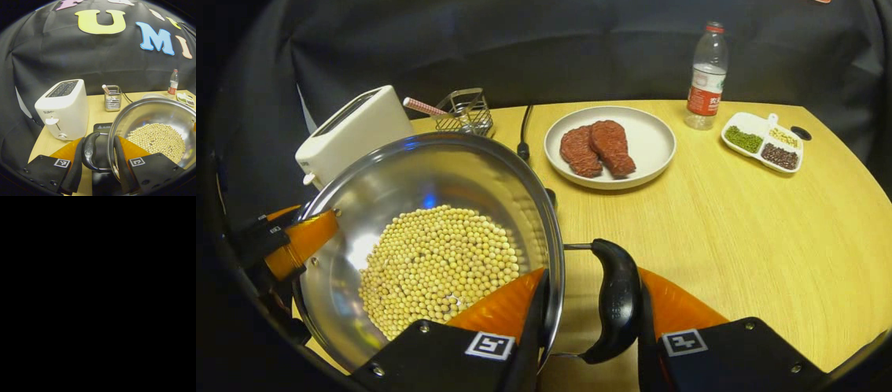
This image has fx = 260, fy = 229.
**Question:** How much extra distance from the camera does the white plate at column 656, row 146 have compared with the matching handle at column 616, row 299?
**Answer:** Approximately 26.5 centimeters

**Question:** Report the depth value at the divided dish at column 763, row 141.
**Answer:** Approximately 30.6 centimeters

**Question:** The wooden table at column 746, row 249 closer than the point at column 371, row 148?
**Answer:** Yes

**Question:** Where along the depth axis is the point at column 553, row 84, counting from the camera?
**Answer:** Approximately 50.5 centimeters

